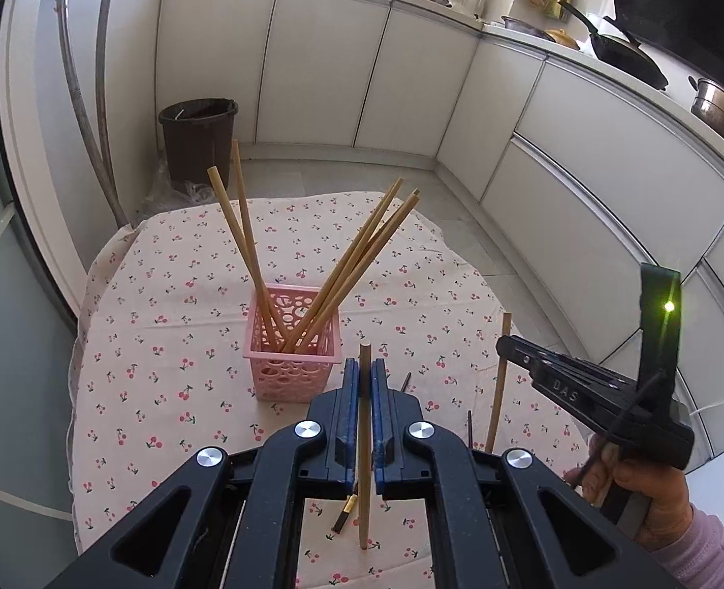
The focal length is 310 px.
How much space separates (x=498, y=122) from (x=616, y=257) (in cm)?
64.3

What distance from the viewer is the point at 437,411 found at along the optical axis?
33.6cm

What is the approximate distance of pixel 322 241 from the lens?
47.8 centimetres

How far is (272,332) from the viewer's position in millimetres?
281

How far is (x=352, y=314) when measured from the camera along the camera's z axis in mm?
404

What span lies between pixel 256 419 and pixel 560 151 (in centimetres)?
99.1

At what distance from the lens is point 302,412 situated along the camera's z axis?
0.304 meters

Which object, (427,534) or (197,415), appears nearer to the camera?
(427,534)

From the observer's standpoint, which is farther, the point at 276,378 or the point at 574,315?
the point at 574,315

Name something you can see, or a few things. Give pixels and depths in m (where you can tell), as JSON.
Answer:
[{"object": "lilac sleeve", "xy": [707, 555]}, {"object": "bamboo chopstick", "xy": [365, 448]}, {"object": "pink basket", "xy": [293, 367], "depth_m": 0.254}, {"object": "dark bin", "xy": [199, 138], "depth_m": 0.734}, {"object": "worktop", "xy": [164, 316], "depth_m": 0.333}]

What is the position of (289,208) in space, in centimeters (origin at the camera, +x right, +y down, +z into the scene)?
(-12.5, -14.6, 51.4)

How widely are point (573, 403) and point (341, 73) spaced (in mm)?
1192

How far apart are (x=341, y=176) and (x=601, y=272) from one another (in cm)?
98.8

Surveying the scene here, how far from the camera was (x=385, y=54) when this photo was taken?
0.908m

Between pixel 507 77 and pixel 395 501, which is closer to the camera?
pixel 395 501

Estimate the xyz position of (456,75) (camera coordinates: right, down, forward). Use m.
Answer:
(0.388, -0.906, 1.024)

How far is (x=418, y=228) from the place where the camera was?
22.01 inches

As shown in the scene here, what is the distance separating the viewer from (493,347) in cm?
41.9
